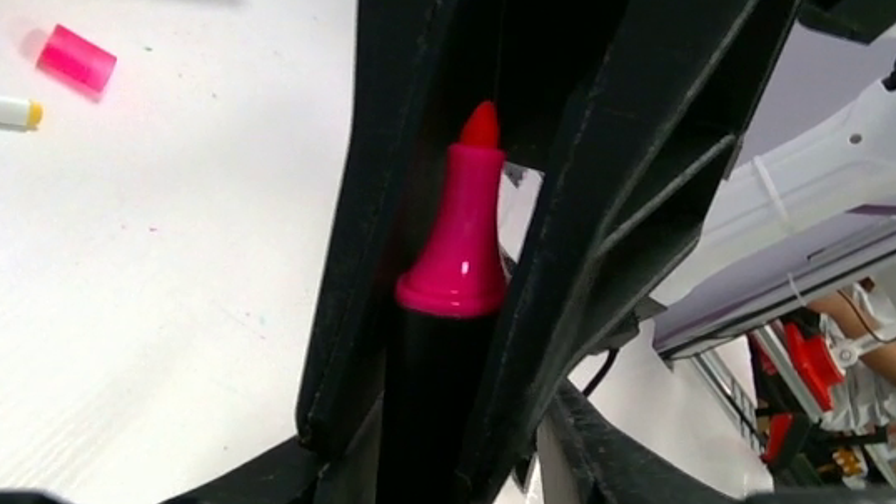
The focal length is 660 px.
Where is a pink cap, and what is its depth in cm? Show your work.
Pixel: (69, 55)
Endpoints: (68, 79), (87, 42)
Apparent span = √((87 − 68)² + (79 − 42)²) = 42 px
Physical span ≈ 2.2 cm
Depth = focal length × physical span ÷ apparent span = 660 × 2.2 ÷ 42 = 34.6 cm
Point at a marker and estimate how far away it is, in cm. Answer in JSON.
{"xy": [451, 294], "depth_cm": 9.0}
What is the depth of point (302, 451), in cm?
9.5
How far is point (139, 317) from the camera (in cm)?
31.6
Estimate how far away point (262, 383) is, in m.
0.357
